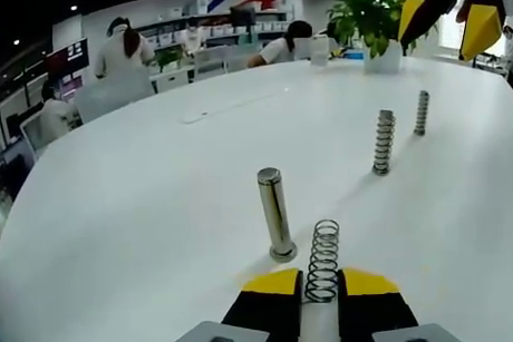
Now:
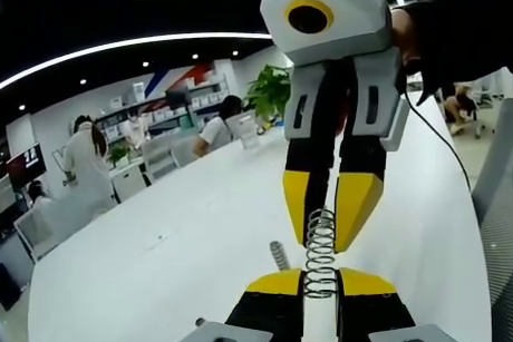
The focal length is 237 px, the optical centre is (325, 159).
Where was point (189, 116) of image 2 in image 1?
[249, 36]
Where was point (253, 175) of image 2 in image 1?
[323, 84]
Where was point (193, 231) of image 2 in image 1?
[246, 114]
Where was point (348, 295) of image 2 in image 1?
on the gripper
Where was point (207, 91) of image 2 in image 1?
[272, 19]
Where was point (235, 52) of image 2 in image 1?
out of view
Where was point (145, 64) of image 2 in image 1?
out of view
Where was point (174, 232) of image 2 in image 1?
[222, 113]
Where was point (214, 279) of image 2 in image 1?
[269, 159]
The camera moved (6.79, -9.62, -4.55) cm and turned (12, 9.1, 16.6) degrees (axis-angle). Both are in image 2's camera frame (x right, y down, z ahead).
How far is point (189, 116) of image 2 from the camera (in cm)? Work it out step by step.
In image 1: (249, 36)
Lens distortion: too large to triangulate
Depth ~ 386.5 cm
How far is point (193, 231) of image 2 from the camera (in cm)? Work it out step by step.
In image 1: (246, 114)
Lens distortion: too large to triangulate
Depth ~ 42.3 cm
